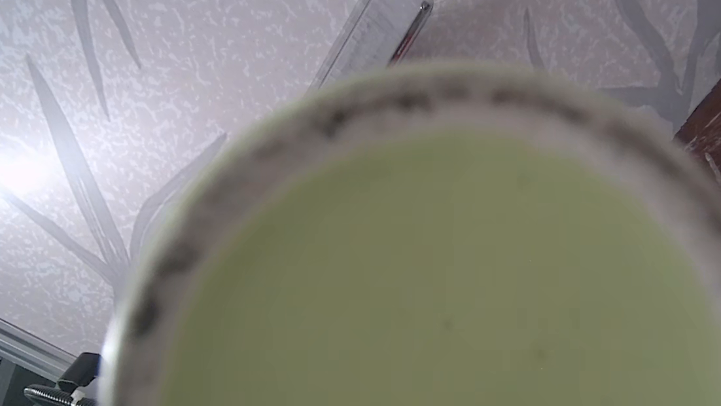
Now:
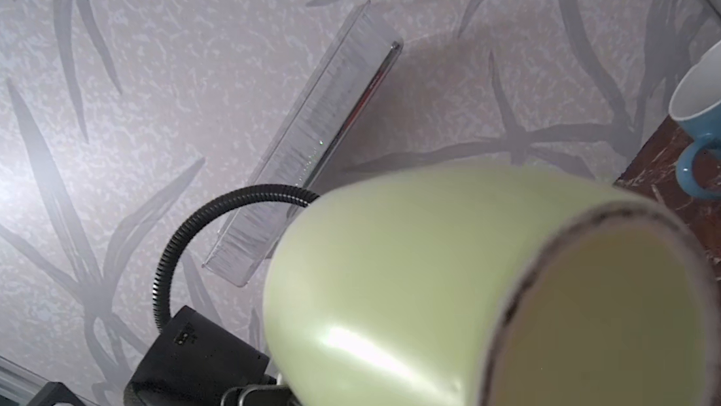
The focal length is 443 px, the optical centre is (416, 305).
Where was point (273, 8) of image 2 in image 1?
out of view
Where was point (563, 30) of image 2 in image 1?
out of view
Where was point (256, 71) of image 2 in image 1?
[277, 39]
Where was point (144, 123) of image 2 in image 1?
[164, 98]
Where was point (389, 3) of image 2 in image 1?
out of view
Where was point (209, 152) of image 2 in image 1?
[231, 128]
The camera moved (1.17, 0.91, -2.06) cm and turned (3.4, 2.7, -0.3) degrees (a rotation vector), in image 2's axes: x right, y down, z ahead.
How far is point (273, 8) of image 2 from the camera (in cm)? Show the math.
Match in image 1: out of view, so can't triangulate
Depth ≈ 56.6 cm
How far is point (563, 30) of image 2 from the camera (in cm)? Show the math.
Match in image 1: out of view, so can't triangulate
Depth ≈ 60.1 cm
